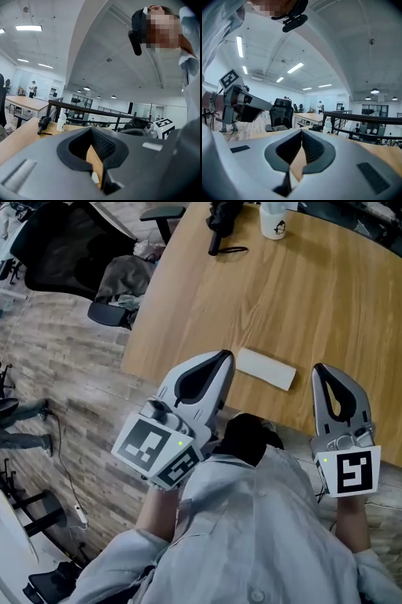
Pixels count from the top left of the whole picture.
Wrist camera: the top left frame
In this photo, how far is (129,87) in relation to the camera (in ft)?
17.21

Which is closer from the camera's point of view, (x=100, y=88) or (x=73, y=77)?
(x=73, y=77)

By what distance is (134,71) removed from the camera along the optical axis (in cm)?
317.4

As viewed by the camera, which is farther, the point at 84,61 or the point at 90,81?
the point at 90,81

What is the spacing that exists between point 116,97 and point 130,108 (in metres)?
1.82

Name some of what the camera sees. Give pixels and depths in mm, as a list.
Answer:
- bare concrete ceiling (96, 58): 2779 mm

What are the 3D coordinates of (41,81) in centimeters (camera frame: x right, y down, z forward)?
(-467.5, -148.1, 323.1)

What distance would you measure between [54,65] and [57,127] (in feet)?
18.16

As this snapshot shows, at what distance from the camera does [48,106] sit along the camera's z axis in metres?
0.66

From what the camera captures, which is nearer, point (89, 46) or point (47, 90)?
point (89, 46)

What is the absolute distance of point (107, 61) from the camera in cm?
209.6

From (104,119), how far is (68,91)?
4938 millimetres

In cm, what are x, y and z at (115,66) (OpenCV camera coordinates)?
(95.1, -195.8, 315.2)

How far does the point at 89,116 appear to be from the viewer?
294.16 inches

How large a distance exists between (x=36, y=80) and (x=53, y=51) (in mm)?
2785

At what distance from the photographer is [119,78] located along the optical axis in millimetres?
4346

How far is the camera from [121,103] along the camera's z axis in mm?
6518

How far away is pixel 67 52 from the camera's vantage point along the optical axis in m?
2.45
